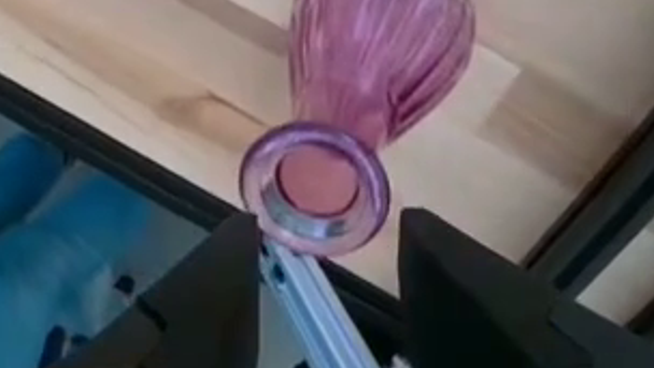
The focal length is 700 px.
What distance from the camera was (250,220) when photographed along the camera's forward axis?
0.327 ft

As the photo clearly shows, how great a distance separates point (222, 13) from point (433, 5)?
4.01 inches

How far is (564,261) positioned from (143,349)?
262mm

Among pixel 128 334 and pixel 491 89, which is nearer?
pixel 128 334

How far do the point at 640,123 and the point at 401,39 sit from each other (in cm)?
11.6

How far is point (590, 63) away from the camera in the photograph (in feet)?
0.902

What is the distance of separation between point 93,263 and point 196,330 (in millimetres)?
1066

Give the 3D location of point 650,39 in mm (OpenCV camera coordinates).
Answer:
(119, -54, 266)

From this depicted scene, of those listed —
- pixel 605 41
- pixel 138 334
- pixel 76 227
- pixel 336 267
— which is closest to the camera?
pixel 138 334

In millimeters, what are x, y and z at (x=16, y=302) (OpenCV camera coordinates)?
(-407, 154, 892)

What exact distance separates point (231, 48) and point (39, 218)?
2.831ft

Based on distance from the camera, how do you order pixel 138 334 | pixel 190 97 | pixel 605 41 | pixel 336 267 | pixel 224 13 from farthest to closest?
pixel 336 267 > pixel 190 97 > pixel 224 13 > pixel 605 41 > pixel 138 334

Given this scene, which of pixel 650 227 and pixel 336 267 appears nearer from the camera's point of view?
pixel 650 227

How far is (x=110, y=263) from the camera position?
113.0 centimetres

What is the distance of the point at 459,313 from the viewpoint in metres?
0.081

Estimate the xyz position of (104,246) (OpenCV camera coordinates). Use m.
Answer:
(-0.354, 0.098, 1.091)

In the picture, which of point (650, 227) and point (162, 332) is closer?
point (162, 332)

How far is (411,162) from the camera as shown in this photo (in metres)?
0.314

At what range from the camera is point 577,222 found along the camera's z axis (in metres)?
0.297

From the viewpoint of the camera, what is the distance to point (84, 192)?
44.55 inches

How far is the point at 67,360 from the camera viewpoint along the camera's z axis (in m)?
0.061

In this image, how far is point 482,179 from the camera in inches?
12.20

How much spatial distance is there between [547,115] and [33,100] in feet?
0.798
